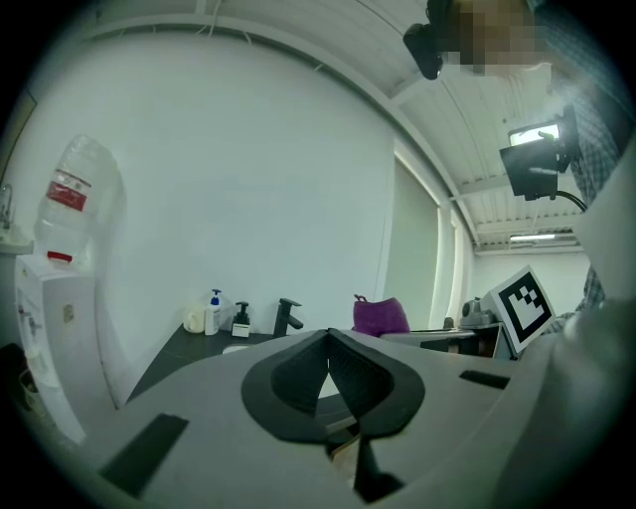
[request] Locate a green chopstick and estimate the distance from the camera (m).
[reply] No green chopstick in view, so I can't say.
[request] At which pixel can you see any dispenser, and how far away, in m?
[reply] (240, 321), 0.59m
[request] Tell me whether the spot at pixel (338, 124) is closer to the camera than the spot at pixel (426, 290).
[reply] yes
